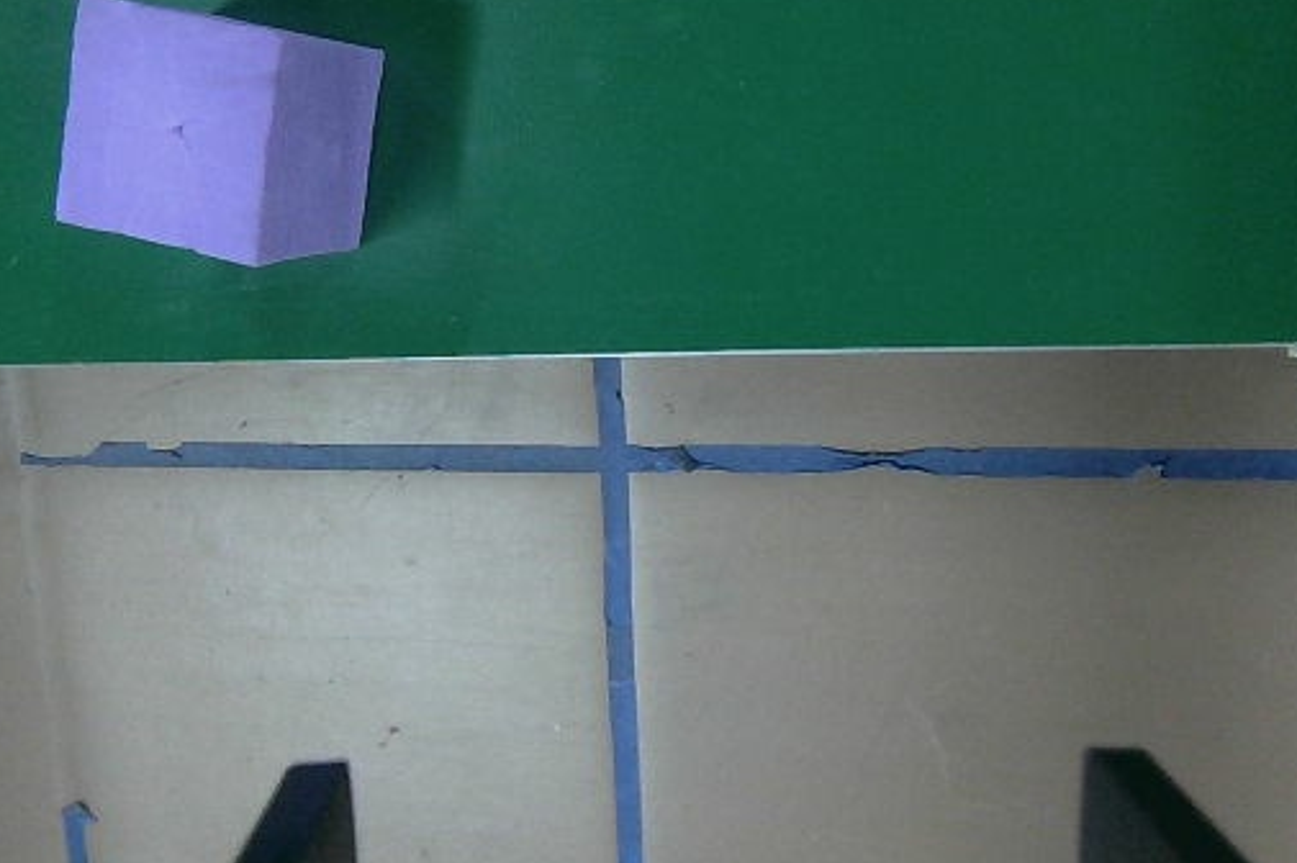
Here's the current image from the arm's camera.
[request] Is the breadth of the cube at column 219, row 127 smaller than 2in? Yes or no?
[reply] No
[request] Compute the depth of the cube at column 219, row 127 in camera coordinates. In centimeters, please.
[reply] 30.6cm
